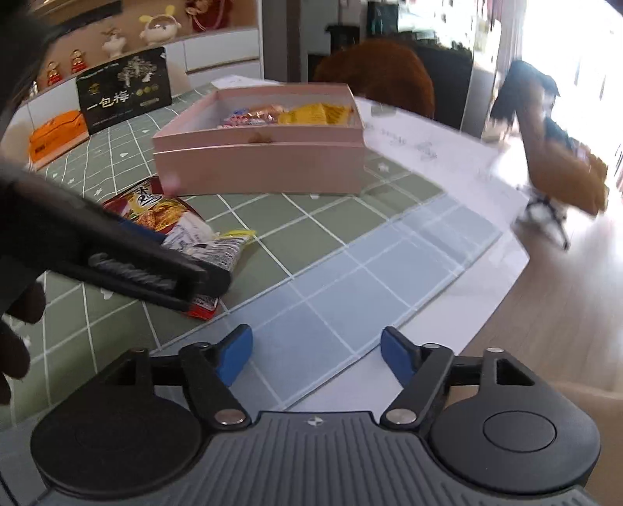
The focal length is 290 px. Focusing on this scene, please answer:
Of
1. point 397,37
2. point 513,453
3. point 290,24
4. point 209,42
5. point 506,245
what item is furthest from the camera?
point 290,24

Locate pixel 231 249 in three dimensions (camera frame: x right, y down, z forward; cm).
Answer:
(-5.8, -0.9, 19.6)

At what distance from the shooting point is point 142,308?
0.176 metres

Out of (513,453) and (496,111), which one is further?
(496,111)

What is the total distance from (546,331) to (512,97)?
55.17 inches

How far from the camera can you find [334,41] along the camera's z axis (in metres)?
1.943

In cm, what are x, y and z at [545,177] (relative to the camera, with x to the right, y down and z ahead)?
(138.6, -51.4, 127.9)

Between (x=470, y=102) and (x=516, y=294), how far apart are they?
1306mm

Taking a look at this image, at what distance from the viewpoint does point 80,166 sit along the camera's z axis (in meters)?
0.360

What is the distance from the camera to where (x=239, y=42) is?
1.169 m

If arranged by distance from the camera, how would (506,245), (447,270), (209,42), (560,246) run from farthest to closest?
(560,246) → (209,42) → (506,245) → (447,270)

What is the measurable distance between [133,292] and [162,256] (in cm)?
1.8

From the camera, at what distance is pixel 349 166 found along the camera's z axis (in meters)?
0.243

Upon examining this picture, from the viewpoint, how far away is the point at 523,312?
1.125 meters

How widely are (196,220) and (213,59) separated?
145.2cm

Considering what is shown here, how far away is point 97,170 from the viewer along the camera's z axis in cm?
33.8

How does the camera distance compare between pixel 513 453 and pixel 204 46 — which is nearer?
pixel 513 453

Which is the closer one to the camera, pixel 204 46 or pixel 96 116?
pixel 96 116

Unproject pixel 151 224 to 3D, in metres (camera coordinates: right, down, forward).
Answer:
(-0.141, -0.034, 0.222)

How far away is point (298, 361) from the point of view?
157mm

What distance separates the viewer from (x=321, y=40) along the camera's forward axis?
2291 mm

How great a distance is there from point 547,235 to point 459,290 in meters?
2.001

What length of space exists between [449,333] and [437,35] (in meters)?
2.332
